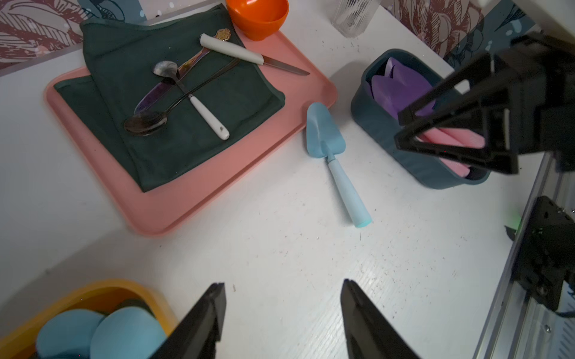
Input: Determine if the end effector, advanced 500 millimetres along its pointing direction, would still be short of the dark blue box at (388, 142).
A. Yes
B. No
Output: B. No
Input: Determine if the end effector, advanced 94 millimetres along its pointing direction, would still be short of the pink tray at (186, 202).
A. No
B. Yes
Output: B. Yes
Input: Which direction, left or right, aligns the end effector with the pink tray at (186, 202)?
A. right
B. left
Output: B. left
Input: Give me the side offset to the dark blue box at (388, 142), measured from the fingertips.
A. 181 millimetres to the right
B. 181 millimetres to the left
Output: A. 181 millimetres to the right
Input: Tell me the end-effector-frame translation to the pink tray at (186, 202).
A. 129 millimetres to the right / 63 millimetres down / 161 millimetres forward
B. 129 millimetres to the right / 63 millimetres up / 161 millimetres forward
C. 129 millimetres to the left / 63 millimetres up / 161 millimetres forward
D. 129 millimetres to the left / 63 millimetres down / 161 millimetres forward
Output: D. 129 millimetres to the left / 63 millimetres down / 161 millimetres forward
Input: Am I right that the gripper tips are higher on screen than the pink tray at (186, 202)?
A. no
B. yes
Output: A. no
